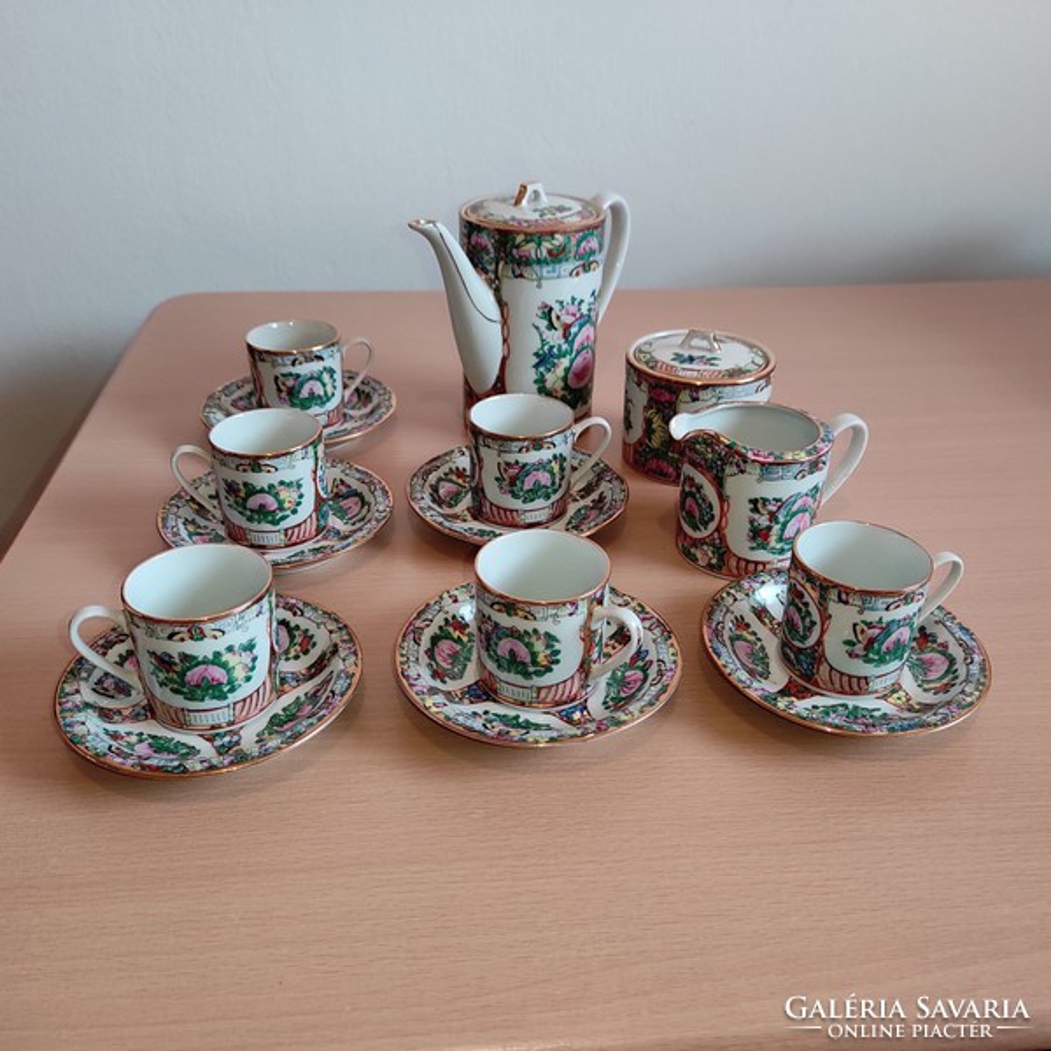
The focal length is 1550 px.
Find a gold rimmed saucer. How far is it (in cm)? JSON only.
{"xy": [510, 726], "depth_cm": 65.9}
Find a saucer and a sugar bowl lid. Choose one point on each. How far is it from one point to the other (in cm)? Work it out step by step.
Saucer: pixel (216, 750), depth: about 64.6 cm
Sugar bowl lid: pixel (701, 358), depth: about 84.1 cm
Gap across the image: about 29.0 cm
Depth gap = 84.1 - 64.6 = 19.5 cm
Straight-line distance = sqrt(gap across the image^2 + depth gap^2) = sqrt(29.0^2 + 19.5^2) = 34.9 cm
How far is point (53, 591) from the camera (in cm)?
74.5
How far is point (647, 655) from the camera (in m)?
0.69
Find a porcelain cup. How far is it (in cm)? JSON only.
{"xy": [195, 636], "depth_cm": 63.6}
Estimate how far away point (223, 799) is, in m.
0.63
